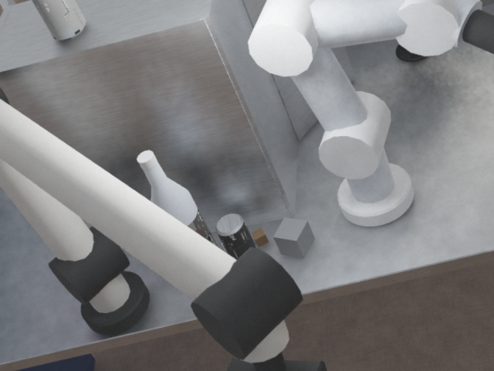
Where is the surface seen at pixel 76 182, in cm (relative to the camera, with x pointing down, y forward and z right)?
(-0.4, 133.0, -24.9)

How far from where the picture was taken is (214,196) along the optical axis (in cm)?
175.7

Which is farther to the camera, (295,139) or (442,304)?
(442,304)

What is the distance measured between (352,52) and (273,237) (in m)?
0.604

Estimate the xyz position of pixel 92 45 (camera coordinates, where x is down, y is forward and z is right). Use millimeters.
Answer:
(-236, 1540, -261)

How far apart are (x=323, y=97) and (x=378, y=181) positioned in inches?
8.58

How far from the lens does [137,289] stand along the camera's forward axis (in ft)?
5.684

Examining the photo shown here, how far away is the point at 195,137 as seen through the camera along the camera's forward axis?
5.432 feet

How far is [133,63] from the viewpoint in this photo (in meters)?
1.548

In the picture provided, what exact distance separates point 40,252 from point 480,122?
0.955m

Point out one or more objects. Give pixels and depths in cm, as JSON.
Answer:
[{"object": "cube", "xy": [294, 237], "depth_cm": 167.0}]

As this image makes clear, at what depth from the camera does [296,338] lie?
8.971 feet

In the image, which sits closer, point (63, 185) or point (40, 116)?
point (63, 185)

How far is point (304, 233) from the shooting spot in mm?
1684

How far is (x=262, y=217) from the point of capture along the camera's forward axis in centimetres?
178.9

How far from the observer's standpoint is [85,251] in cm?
163.1

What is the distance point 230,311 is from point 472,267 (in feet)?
5.586

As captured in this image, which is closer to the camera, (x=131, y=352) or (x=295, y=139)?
(x=295, y=139)
